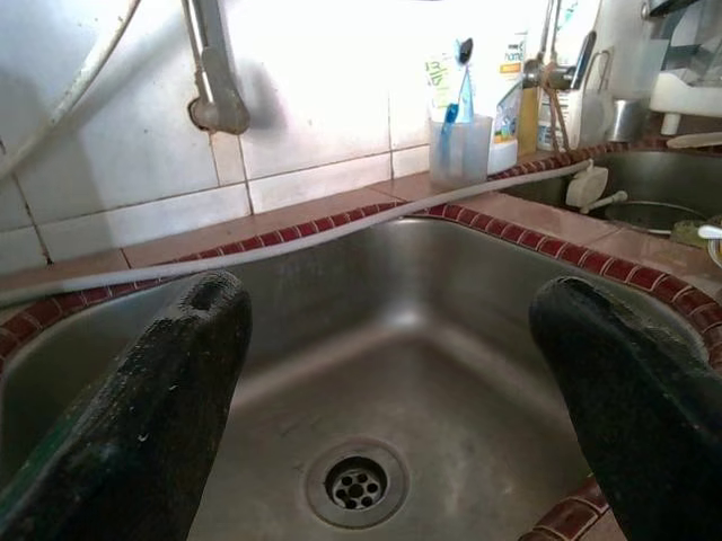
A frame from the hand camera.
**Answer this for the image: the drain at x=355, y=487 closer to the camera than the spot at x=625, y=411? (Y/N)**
N

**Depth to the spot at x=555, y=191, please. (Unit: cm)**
64.4cm

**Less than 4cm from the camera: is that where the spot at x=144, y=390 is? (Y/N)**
N

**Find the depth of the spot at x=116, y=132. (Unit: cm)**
39.3cm

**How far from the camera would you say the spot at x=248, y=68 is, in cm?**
43.8cm

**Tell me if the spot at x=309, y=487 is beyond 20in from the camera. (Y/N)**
N

